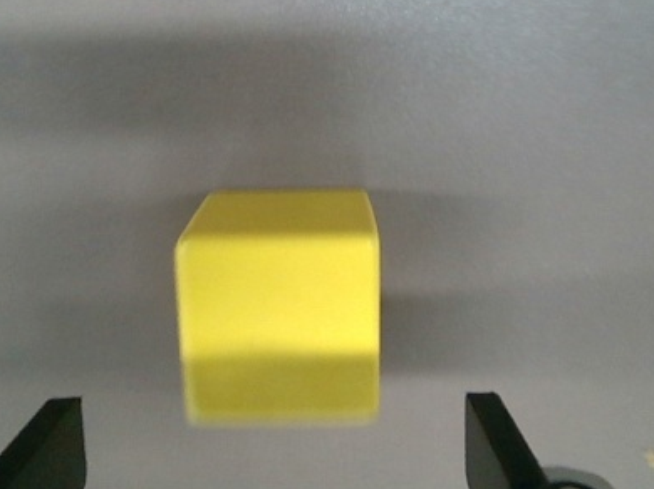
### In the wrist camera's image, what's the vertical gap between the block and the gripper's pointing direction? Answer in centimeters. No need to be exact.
Up: 3 centimetres.

